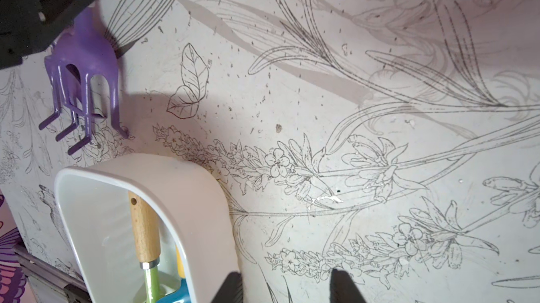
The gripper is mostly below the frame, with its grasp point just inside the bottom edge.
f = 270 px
how far do the fingers have to go forward to get to the wooden handle seen at (x=145, y=216)
[m] Number only.
0.144
How far must I translate sideways so my jaws align with the wooden handle seen at (x=145, y=216) in m? Number only. Use signs: + is right.
-0.143
